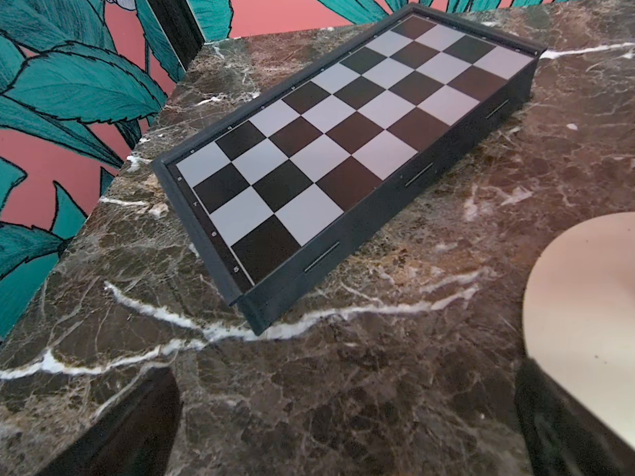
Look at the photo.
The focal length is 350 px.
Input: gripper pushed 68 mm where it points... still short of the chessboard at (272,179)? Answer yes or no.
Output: Yes
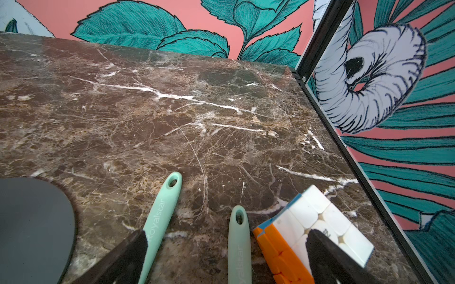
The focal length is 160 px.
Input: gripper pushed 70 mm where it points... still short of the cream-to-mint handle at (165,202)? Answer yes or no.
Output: No
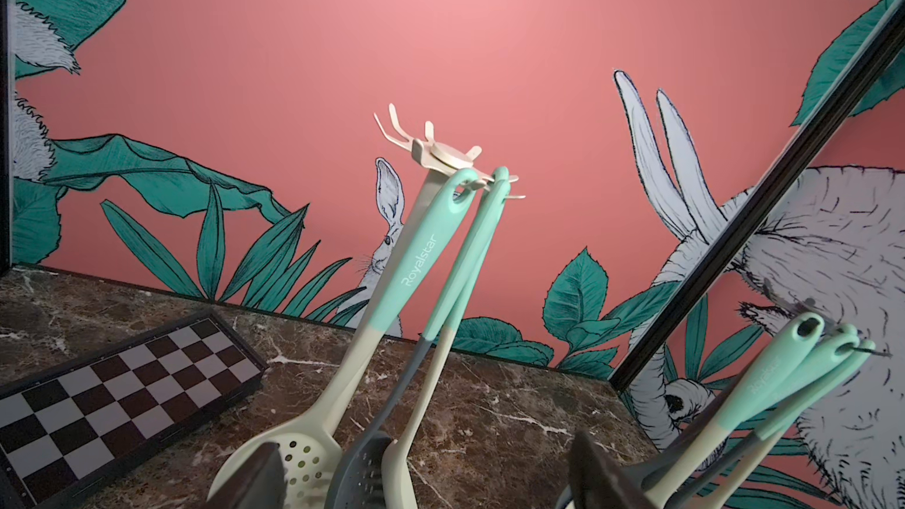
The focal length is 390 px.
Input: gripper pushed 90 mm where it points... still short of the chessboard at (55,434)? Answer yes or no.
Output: Yes
